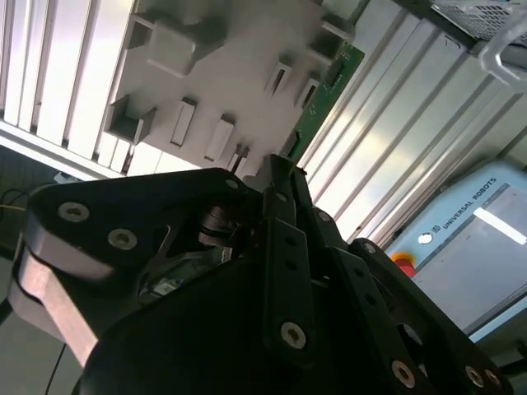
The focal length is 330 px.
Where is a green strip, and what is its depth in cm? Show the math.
Pixel: (348, 58)
Endpoints: (291, 158), (354, 48)
Apparent span = sqrt((354 - 291)^2 + (158 - 48)^2) = 127 px
Physical span: about 6.0 cm
Distance from the camera = focal length * physical span / apparent span = 330 * 6.0 / 127 = 15.6 cm
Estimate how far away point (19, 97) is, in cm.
38.3
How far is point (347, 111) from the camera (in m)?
0.369
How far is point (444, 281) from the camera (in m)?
0.453
